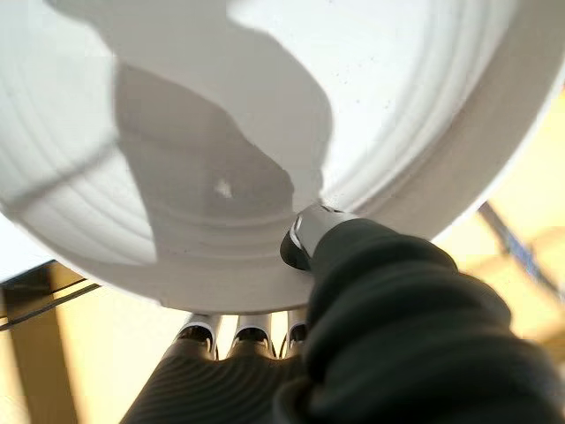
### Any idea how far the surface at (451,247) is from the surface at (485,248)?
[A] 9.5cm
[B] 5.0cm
B

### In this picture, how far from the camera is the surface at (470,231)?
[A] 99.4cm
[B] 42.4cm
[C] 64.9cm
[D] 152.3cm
B

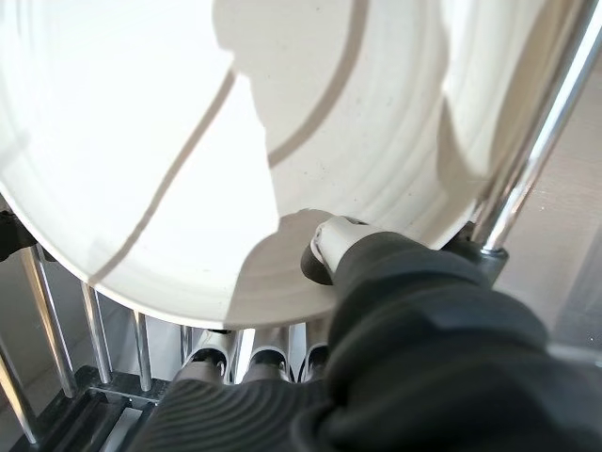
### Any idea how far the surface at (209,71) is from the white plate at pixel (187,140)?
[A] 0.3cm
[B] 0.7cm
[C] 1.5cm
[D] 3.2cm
D

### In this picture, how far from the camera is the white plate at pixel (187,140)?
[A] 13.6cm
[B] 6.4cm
A

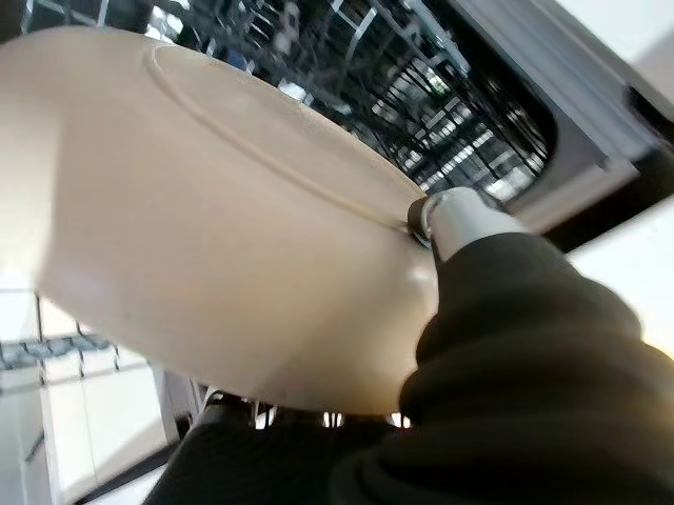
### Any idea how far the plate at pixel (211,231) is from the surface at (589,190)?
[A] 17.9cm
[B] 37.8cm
A

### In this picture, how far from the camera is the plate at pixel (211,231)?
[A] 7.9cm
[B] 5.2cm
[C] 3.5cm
A

